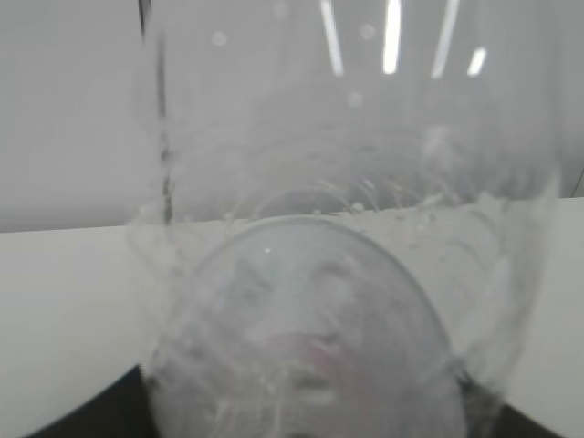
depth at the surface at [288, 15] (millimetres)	314
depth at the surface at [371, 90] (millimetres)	366
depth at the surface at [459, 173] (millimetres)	408
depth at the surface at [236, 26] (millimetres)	308
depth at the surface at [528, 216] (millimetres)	371
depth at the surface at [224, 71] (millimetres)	326
